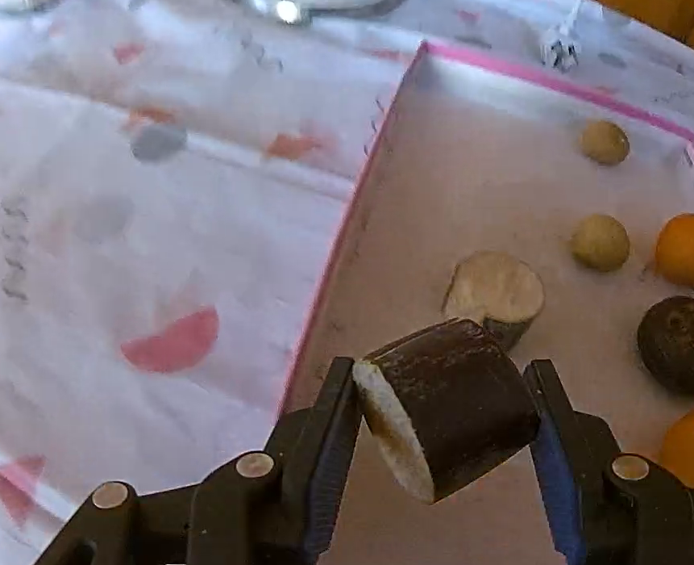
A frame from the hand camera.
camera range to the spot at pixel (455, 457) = 88mm
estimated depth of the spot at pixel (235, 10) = 331mm
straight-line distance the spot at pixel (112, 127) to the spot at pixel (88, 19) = 173mm
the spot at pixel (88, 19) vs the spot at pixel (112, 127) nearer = The spot at pixel (112, 127)
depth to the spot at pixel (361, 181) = 187mm
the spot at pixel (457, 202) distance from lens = 223mm
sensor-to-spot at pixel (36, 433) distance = 143mm
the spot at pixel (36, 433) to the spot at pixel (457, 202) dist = 202mm
